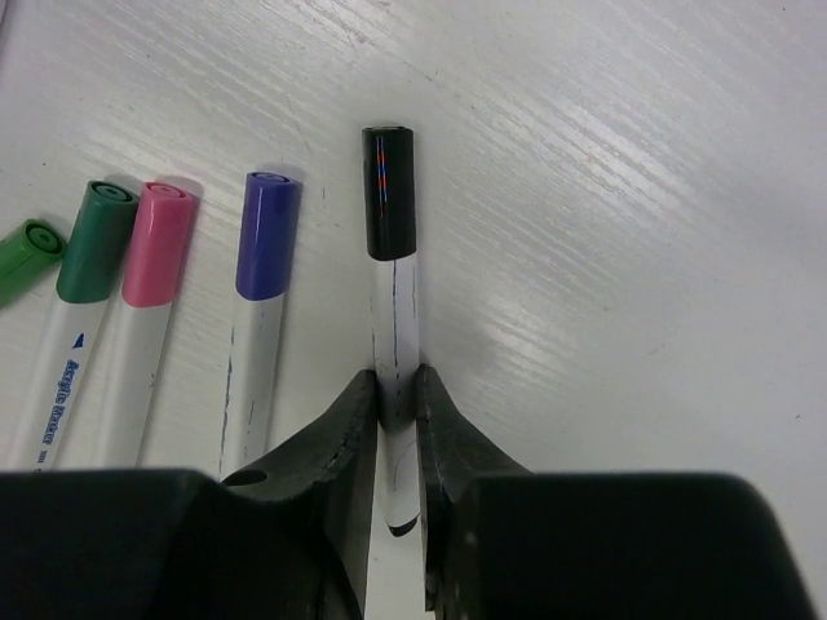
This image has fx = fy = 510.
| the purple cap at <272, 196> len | 31 millimeters |
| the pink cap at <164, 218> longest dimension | 32 millimeters |
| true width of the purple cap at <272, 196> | 13 millimeters |
